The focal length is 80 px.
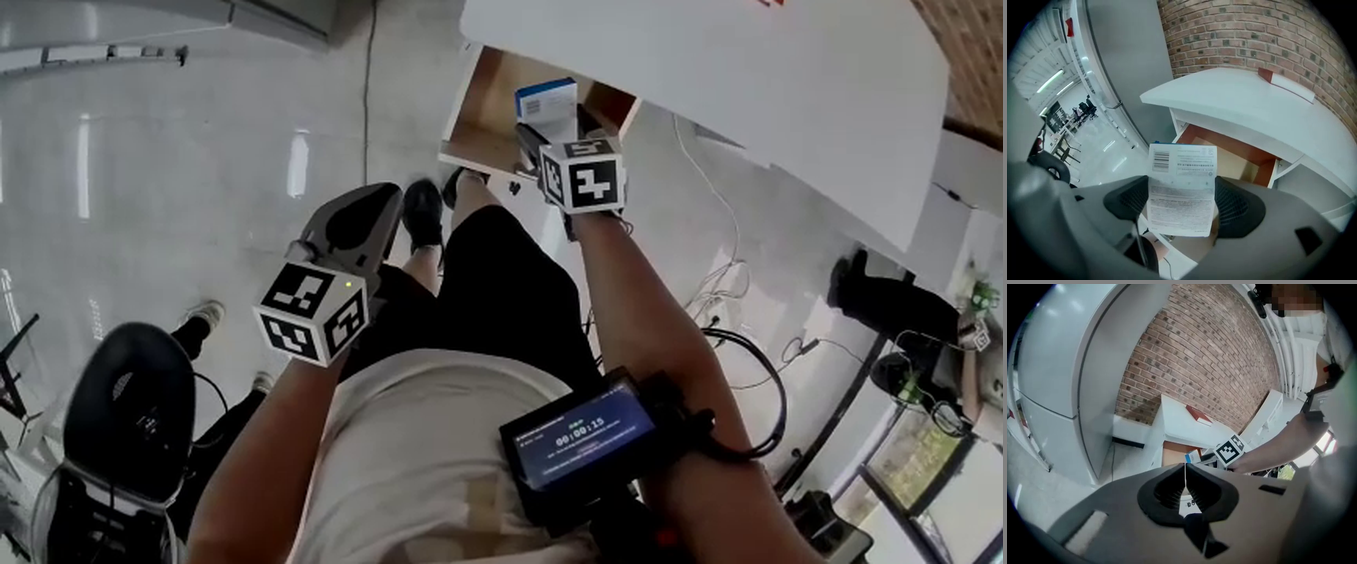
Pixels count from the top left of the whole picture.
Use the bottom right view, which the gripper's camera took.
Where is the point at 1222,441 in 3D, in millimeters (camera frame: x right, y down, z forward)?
(276, 131, 538)

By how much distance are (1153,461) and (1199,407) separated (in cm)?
78.8

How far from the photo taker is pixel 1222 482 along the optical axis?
0.170 ft

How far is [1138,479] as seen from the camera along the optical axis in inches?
2.35

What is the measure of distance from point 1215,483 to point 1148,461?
0.638 m

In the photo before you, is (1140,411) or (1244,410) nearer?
(1140,411)

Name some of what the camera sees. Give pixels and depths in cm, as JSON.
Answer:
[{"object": "box", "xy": [1192, 456], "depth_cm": 31.4}]

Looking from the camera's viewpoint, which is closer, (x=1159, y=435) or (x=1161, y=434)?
(x=1161, y=434)

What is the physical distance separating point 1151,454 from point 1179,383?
2.283 ft

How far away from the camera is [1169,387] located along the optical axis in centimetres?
78.0

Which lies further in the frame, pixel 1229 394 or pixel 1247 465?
pixel 1229 394

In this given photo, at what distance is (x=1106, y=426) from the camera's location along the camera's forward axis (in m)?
0.549

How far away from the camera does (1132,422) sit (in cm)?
82.3

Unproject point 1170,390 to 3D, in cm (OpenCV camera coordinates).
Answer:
(-13.1, -32.6, 79.6)

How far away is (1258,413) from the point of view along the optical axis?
134.5 cm

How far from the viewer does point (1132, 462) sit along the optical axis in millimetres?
784

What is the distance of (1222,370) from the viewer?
81.6 cm

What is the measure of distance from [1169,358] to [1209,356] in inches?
16.52
